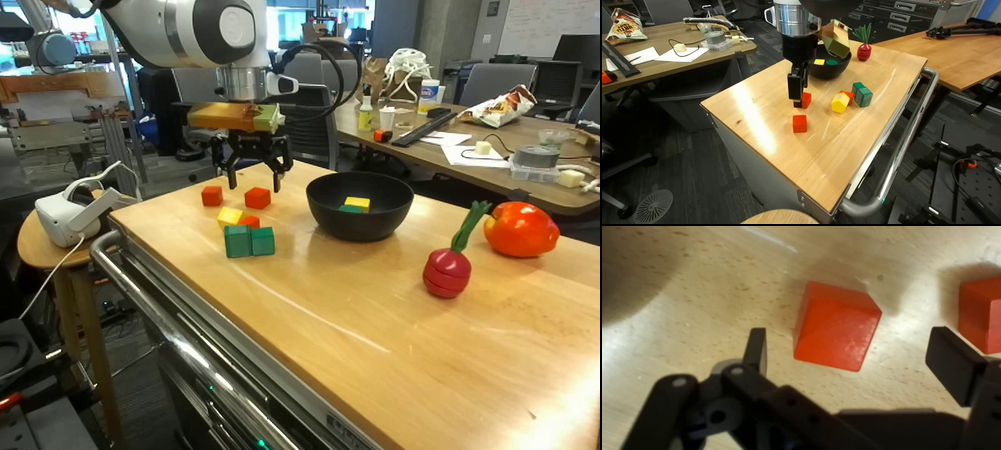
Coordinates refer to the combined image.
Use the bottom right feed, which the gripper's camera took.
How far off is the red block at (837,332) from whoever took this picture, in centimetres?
About 15.2cm.
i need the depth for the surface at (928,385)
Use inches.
About 8.1in.
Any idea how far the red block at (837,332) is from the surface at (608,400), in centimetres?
About 15.7cm.
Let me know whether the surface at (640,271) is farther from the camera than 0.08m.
Yep.
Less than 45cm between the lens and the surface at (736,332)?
Yep.
